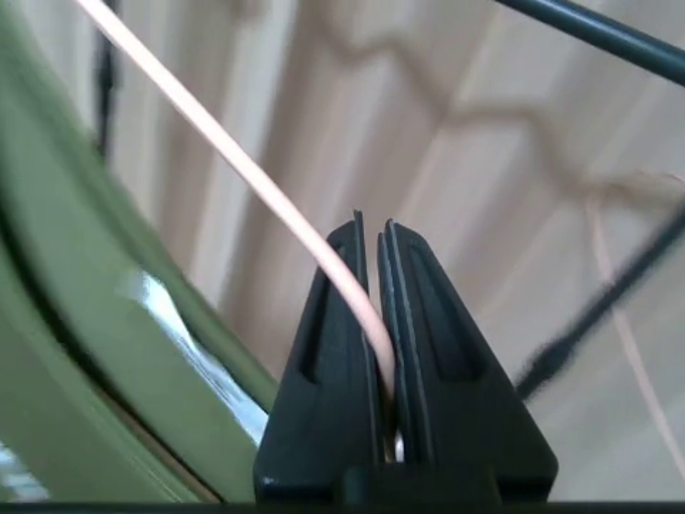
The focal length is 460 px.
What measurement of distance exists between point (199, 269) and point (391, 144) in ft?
1.605

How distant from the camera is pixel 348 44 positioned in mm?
613

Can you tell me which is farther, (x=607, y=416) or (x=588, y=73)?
(x=607, y=416)

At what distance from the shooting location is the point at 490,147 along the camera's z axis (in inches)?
24.31

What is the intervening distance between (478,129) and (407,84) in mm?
112

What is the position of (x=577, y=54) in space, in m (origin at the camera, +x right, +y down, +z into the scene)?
(0.275, -0.237, 0.535)

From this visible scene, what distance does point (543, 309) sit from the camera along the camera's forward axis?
695 mm

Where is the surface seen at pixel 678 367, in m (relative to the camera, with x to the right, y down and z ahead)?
(0.486, 0.160, 0.659)

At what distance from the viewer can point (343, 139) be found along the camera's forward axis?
27.61 inches

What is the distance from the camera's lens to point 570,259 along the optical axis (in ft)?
2.102

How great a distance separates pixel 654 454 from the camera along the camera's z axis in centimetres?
74.6

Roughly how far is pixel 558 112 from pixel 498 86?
80 millimetres

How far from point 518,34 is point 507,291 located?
0.361 metres

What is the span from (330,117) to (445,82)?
0.577 feet

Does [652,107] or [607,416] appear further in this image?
[607,416]

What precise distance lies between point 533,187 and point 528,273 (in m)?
0.134

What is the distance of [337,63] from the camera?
2.061 feet

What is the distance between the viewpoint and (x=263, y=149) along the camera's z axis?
74.5 cm

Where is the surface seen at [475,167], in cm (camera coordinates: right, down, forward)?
(18.5, -12.3, 63.8)

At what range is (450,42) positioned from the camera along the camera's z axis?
56.7cm
